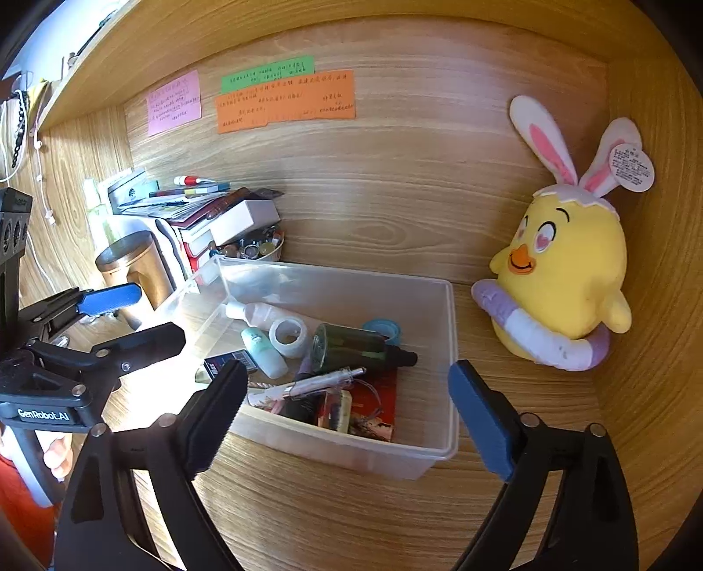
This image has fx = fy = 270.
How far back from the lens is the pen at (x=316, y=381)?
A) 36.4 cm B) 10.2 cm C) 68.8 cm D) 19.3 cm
D
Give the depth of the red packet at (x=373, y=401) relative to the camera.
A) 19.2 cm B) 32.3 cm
A
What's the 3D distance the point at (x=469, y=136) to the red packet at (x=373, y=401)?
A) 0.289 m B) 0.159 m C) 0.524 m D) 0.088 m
A
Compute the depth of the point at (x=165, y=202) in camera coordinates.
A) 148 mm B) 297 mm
B
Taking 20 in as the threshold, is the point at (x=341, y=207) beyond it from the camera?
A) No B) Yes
A
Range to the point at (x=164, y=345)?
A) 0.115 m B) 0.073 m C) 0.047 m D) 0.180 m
A
